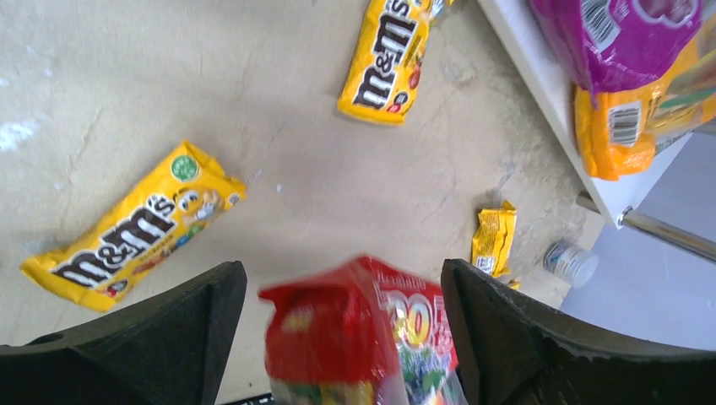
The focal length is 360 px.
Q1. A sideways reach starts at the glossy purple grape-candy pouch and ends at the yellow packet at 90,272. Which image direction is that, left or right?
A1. left

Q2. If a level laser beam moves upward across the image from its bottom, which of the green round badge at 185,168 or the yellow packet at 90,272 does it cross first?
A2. the yellow packet

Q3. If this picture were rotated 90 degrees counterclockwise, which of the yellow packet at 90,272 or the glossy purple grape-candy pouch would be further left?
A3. the glossy purple grape-candy pouch

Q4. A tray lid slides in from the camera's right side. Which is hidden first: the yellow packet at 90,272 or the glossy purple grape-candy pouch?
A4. the glossy purple grape-candy pouch

